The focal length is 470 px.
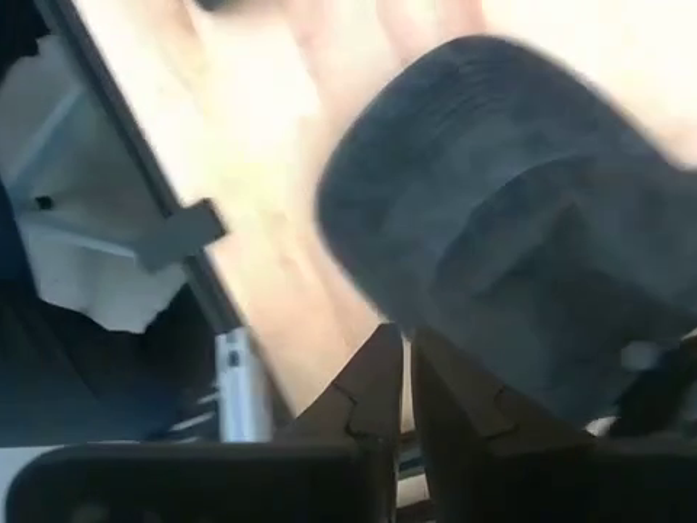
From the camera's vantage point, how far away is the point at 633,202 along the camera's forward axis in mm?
222

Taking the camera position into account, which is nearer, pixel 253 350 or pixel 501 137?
pixel 501 137

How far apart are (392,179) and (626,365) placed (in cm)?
16.1

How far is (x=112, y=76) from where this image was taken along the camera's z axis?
0.899ft

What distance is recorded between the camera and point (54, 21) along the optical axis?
266 millimetres

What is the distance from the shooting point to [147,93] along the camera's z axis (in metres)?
0.275

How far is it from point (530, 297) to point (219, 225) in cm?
18.1

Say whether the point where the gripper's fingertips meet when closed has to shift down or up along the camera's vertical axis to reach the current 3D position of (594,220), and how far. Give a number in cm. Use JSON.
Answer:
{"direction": "up", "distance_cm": 3.9}

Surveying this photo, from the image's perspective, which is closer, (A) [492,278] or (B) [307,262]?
(A) [492,278]

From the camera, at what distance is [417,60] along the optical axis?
8.96 inches

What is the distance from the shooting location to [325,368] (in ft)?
1.020

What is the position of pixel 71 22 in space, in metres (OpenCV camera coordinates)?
(-0.155, -0.134, 0.267)

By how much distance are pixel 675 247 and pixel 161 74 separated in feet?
0.933

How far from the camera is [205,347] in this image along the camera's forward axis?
31.9 cm

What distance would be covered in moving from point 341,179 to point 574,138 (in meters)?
0.118

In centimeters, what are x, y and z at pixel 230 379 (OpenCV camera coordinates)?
(-7.5, 7.5, 30.0)

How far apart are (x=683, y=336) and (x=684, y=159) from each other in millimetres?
94

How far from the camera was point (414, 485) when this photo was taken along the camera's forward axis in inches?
12.30

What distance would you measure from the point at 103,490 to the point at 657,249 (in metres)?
0.245

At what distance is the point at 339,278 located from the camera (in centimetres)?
29.2

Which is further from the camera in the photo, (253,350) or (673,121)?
(253,350)

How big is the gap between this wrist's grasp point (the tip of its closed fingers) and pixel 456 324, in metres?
0.148

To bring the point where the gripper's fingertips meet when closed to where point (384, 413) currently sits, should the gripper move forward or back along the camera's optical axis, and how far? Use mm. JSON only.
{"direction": "back", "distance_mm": 44}

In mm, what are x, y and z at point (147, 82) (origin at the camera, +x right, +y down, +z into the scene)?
(-115, -103, 273)

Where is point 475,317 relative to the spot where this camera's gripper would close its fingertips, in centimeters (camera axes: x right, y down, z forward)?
(5.2, 1.0, 13.4)
